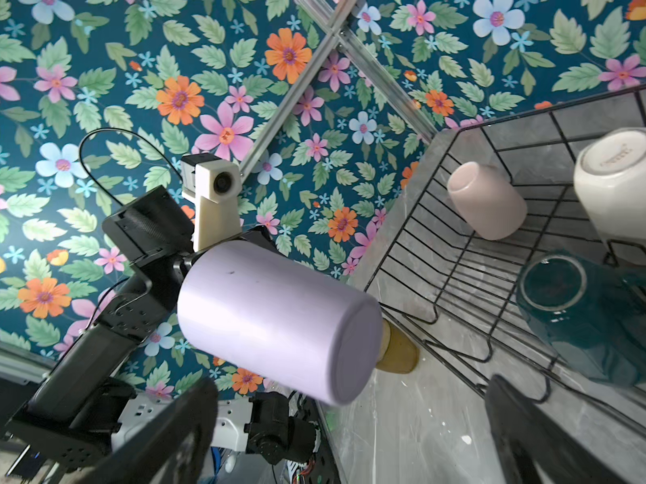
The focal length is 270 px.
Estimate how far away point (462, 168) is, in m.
0.41
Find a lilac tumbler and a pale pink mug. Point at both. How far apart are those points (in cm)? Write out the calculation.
Lilac tumbler: pixel (264, 313), depth ≈ 16.6 cm
Pale pink mug: pixel (490, 204), depth ≈ 38.8 cm
Offset in the image plane ≈ 27.2 cm
Depth offset = 38.8 - 16.6 = 22.2 cm
Total distance = √(offset in the image plane² + depth offset²) = √(27.2² + 22.2²) = 35.1 cm
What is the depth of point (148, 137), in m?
0.63
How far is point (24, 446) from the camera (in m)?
0.35
